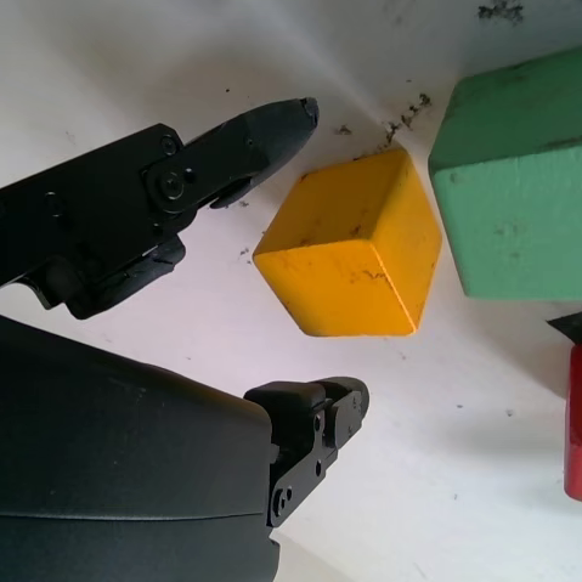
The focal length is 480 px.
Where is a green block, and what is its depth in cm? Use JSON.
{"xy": [525, 186], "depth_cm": 11.5}
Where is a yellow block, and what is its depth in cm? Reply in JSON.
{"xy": [350, 260], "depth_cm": 14.7}
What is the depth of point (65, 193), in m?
0.08
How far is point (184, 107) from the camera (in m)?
0.20
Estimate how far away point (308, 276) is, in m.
0.16
